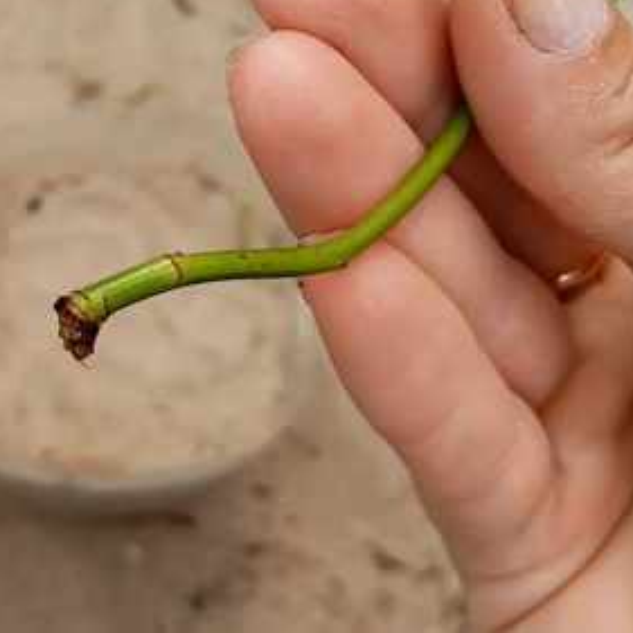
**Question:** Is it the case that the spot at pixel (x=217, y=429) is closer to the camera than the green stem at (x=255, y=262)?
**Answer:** No.

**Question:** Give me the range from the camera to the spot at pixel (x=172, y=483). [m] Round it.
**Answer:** 0.41 metres.

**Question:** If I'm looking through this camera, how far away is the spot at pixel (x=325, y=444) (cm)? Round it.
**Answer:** 42 centimetres.

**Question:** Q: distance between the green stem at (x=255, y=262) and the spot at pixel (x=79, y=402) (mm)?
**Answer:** 171 millimetres.

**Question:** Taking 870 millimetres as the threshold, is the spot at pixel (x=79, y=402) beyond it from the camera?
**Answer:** No.

